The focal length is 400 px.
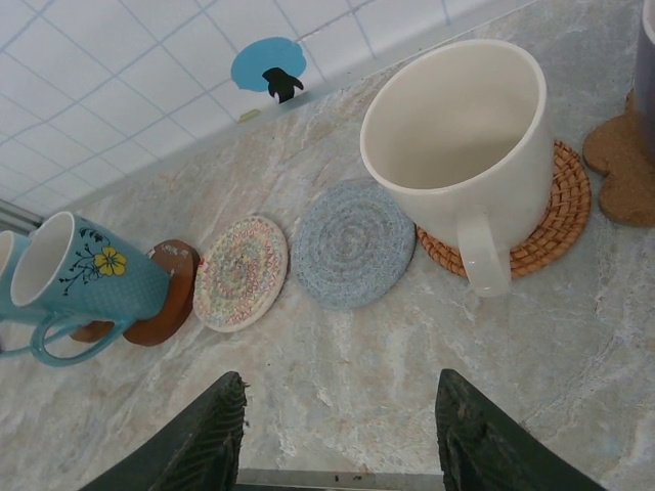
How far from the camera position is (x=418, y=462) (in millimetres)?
223

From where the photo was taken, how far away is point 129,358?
0.40 metres

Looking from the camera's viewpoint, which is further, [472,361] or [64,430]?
[64,430]

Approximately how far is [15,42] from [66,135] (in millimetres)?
140

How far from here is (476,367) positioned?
227mm

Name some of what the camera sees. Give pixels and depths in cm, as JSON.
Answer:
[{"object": "wicker coaster", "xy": [558, 220], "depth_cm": 23.1}, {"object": "cream cup", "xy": [454, 143], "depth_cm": 23.2}]

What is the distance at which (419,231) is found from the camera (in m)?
0.28

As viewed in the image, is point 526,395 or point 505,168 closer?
point 505,168

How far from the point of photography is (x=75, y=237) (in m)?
0.30

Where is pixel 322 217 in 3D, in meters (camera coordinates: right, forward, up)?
(-0.007, 0.328, 0.023)

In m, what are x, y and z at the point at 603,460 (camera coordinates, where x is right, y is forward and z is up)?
(0.126, 0.183, -0.099)

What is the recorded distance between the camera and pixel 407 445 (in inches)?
9.03

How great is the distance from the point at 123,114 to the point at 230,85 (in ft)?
0.50

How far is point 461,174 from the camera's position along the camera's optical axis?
248mm

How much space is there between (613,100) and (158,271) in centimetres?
38.3

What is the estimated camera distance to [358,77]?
415 millimetres

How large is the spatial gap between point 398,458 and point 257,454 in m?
0.10

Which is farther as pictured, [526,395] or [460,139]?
[460,139]
